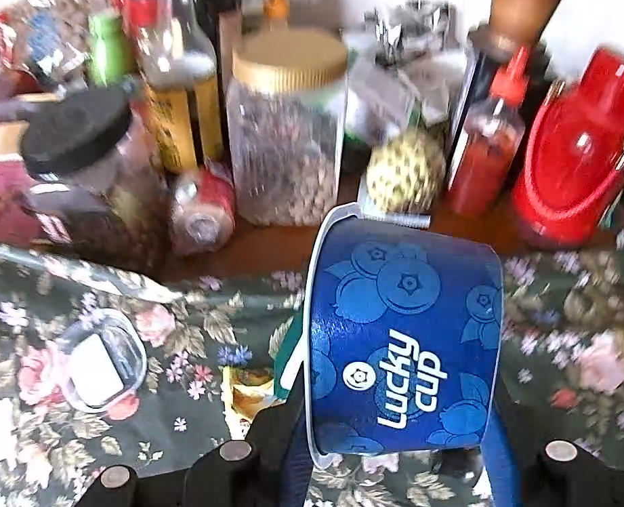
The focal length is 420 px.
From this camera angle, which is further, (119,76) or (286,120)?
(119,76)

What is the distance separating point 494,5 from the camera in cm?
30.8

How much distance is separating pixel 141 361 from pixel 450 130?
0.369 metres

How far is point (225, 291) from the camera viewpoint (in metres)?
0.284

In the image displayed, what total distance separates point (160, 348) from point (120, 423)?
66mm

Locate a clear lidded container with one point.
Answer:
(97,367)

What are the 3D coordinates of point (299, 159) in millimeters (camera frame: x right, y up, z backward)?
(-12, 74, -326)

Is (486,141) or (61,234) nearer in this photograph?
(61,234)

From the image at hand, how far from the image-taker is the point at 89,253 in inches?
11.32

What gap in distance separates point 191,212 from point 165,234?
3.8 cm

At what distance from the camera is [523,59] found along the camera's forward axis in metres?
0.282

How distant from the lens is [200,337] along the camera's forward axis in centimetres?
30.1

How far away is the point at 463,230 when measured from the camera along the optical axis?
1.238 ft

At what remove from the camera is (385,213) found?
0.368m

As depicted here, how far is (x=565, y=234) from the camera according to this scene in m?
0.330

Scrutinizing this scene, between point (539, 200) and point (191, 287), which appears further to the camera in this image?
point (539, 200)

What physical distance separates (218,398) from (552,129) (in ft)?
1.122

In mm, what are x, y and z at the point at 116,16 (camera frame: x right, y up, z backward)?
(-221, 246, -356)
